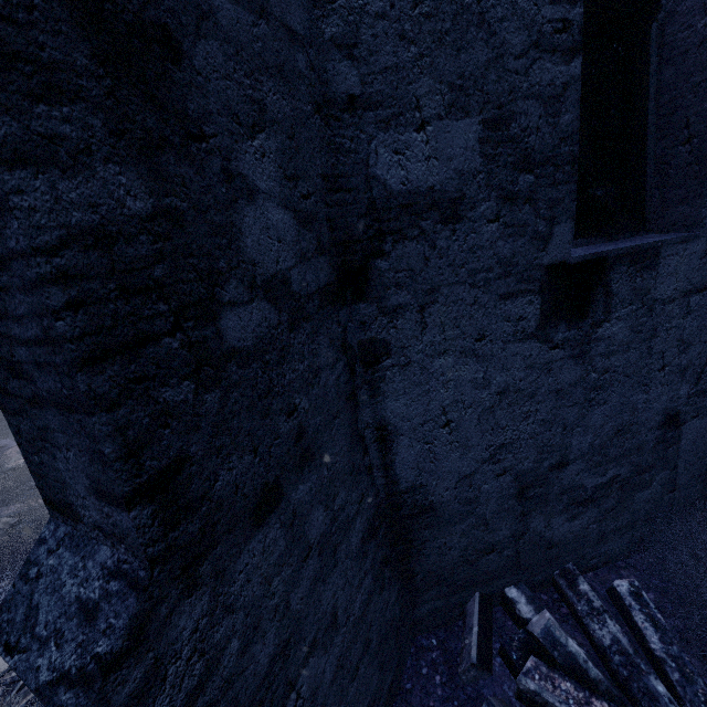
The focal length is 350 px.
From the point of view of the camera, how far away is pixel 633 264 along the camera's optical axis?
7.84 feet

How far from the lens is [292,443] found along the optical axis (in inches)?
60.4

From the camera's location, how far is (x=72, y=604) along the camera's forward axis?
3.33 ft

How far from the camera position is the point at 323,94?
5.66 feet

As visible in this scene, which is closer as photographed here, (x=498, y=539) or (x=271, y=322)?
(x=271, y=322)

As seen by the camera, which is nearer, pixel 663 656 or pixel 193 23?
pixel 193 23

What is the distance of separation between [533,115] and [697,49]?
1294 mm

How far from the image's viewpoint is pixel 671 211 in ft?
8.45

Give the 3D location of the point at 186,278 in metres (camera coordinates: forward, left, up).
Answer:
(1.07, 0.51, 0.23)

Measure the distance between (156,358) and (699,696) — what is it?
363 cm

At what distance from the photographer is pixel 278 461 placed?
1455 millimetres

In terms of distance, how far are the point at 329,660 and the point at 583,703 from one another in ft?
5.14

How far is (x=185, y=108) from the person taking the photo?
107cm

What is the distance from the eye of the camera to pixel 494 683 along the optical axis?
8.32ft

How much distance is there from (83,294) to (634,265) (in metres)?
3.01

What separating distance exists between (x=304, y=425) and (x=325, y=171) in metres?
1.25

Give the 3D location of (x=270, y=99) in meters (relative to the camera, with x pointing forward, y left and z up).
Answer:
(1.41, 0.33, 1.01)

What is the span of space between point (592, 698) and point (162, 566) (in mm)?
2657

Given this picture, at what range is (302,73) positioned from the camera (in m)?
1.58

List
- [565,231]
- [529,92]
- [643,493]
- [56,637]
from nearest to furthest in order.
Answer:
[56,637], [529,92], [565,231], [643,493]

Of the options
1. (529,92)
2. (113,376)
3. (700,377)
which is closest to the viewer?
(113,376)

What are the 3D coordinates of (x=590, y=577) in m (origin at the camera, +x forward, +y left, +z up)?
(3.13, -2.10, -1.98)

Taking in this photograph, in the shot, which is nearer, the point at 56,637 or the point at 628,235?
the point at 56,637
